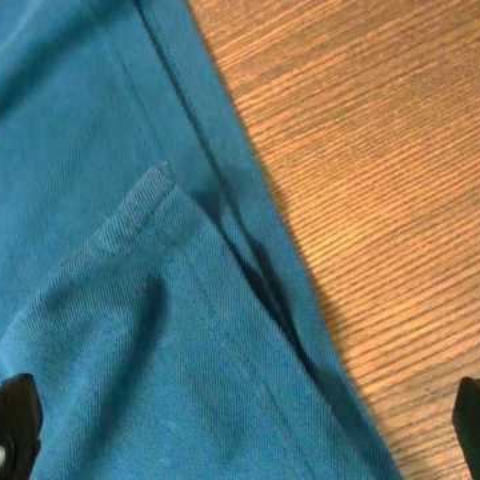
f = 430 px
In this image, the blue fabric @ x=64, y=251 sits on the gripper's left.
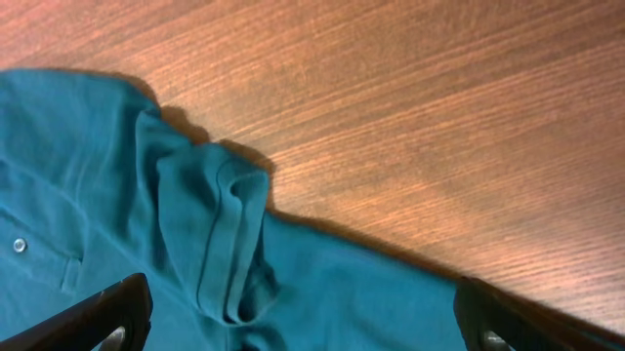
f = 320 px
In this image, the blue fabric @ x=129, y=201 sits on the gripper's left.
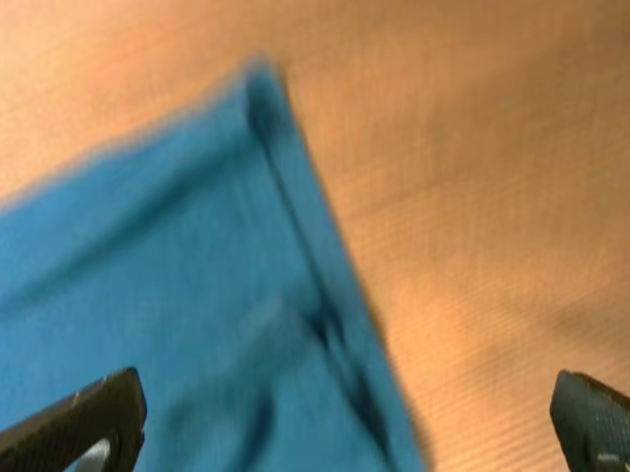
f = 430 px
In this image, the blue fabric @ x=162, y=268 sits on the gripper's left.
